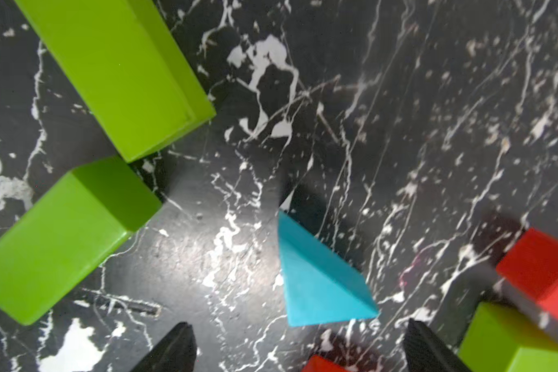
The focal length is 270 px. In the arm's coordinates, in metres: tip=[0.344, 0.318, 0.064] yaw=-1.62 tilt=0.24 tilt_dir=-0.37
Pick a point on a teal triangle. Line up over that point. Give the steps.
Teal triangle: at (326, 289)
Going straight down, the gripper lands at: (302, 299)
Offset right in the picture ≈ 0.009 m
Offset up in the picture ≈ 0.003 m
Picture right, in the arm's axes = (cos(yaw), sin(yaw)) = (cos(-1.62), sin(-1.62)) = (-0.049, -0.999)
Picture up, in the arm's axes = (-sin(yaw), cos(yaw)) = (0.999, -0.049)
Move = offset right × picture right + offset up × picture up = 0.009 × (-0.049, -0.999) + 0.003 × (0.999, -0.049) = (0.003, -0.009) m
Goal = tip + move = (0.344, 0.318) + (0.003, -0.009) = (0.347, 0.309) m
Distance to move = √(0.003² + (-0.009)²) = 0.009 m
Lined up before the move (within 0.02 m)? 0.009 < 0.02, so yes
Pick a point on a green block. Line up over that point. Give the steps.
Green block: at (100, 203)
Going straight down, the gripper lands at: (302, 299)
Offset right in the picture ≈ -0.074 m
Offset up in the picture ≈ 0.039 m
Picture right, in the arm's axes = (cos(yaw), sin(yaw)) = (cos(-1.62), sin(-1.62)) = (-0.049, -0.999)
Picture up, in the arm's axes = (-sin(yaw), cos(yaw)) = (0.999, -0.049)
Move = offset right × picture right + offset up × picture up = -0.074 × (-0.049, -0.999) + 0.039 × (0.999, -0.049) = (0.043, 0.072) m
Goal = tip + move = (0.344, 0.318) + (0.043, 0.072) = (0.387, 0.390) m
Distance to move = √(0.043² + 0.072²) = 0.084 m
Lined up before the move (within 0.02 m)? 0.084 ≥ 0.02, so no
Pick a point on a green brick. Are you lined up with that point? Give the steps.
Green brick: at (518, 361)
Going straight down, the gripper lands at: (302, 299)
Offset right in the picture ≈ 0.105 m
Offset up in the picture ≈ -0.038 m
Picture right, in the arm's axes = (cos(yaw), sin(yaw)) = (cos(-1.62), sin(-1.62)) = (-0.049, -0.999)
Picture up, in the arm's axes = (-sin(yaw), cos(yaw)) = (0.999, -0.049)
Move = offset right × picture right + offset up × picture up = 0.105 × (-0.049, -0.999) + (-0.038) × (0.999, -0.049) = (-0.043, -0.103) m
Goal = tip + move = (0.344, 0.318) + (-0.043, -0.103) = (0.301, 0.215) m
Distance to move = √((-0.043)² + (-0.103)²) = 0.112 m
Lined up (within 0.02 m)? 0.112 ≥ 0.02, so no
